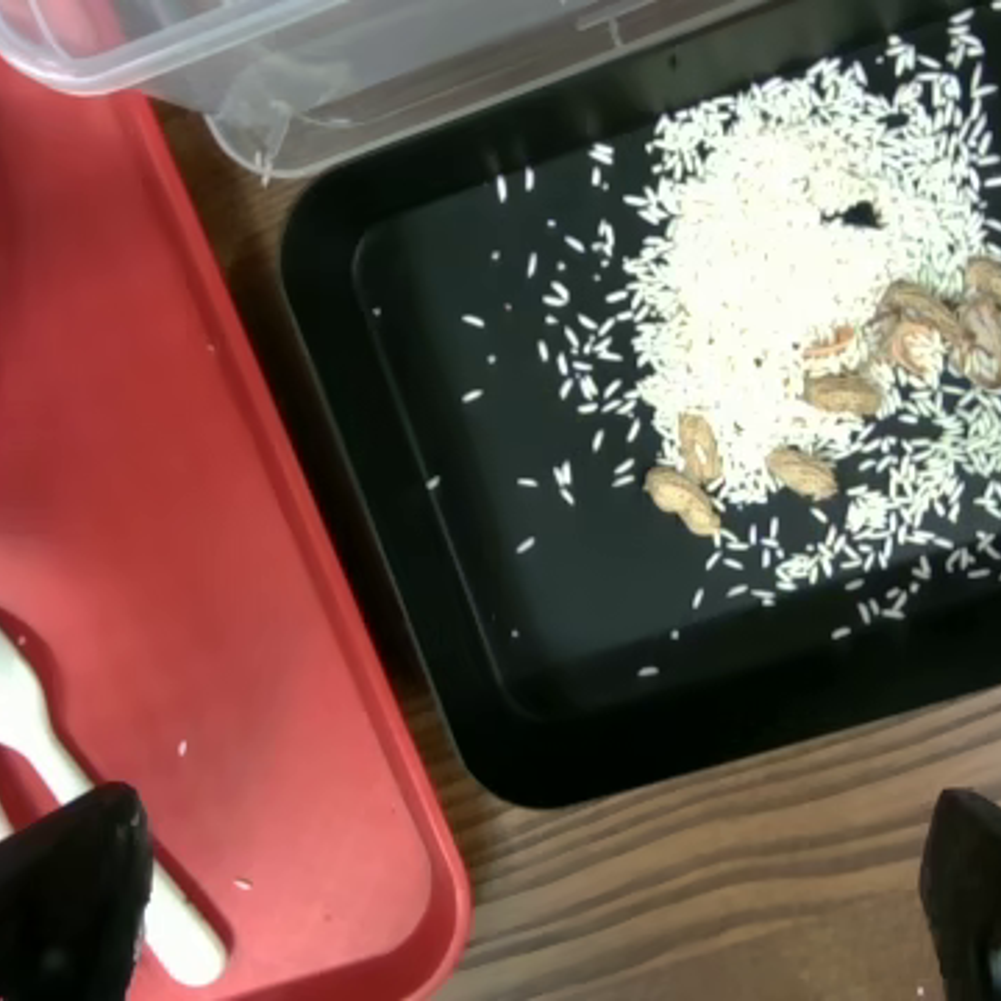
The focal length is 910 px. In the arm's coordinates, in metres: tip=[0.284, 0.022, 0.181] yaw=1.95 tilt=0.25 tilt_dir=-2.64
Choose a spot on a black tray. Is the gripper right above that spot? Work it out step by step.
Black tray: at (538, 624)
Where the gripper would land: (555, 500)
Offset right in the image ≈ -0.005 m
Offset up in the image ≈ -0.040 m
Image right, in the arm's axes = (cos(yaw), sin(yaw)) = (cos(1.95), sin(1.95)) = (-0.370, 0.929)
Image up, in the arm's axes = (-sin(yaw), cos(yaw)) = (-0.929, -0.370)
Move = offset right × image right + offset up × image up = -0.005 × (-0.370, 0.929) + (-0.040) × (-0.929, -0.370) = (0.039, 0.010) m
Target = tip + move = (0.284, 0.022) + (0.039, 0.010) = (0.323, 0.032) m
Length of the move = √(0.039² + 0.010²) = 0.040 m
Lined up (within 0.02 m)? 0.040 ≥ 0.02, so no
